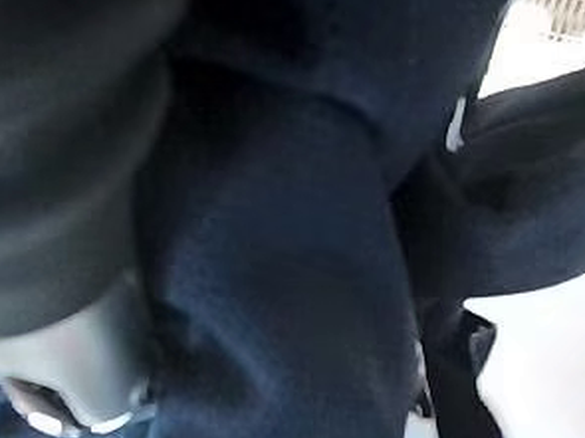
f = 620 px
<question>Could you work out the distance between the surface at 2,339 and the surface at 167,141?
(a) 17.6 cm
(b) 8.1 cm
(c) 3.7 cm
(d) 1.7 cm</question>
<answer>c</answer>
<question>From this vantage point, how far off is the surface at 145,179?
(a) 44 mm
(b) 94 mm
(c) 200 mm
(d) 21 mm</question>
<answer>b</answer>
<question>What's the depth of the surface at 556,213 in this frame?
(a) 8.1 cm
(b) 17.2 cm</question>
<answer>b</answer>
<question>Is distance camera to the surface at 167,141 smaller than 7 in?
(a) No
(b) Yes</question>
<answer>b</answer>
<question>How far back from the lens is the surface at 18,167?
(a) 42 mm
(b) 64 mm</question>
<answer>b</answer>
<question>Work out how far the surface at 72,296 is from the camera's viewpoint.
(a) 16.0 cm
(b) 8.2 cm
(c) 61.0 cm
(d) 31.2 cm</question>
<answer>b</answer>
